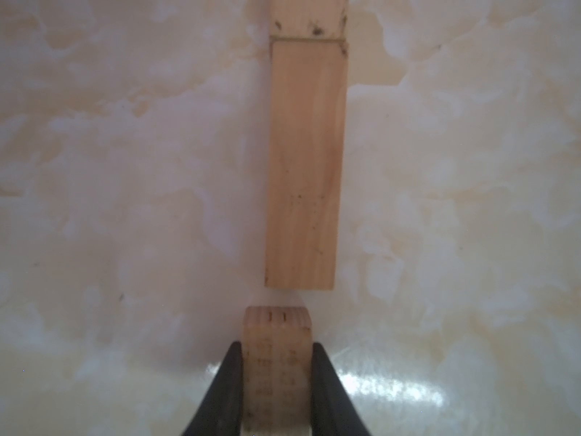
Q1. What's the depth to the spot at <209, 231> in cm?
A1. 9.3

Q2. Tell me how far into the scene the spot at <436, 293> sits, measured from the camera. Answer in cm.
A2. 10.0

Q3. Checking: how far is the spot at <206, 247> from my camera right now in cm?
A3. 9.3

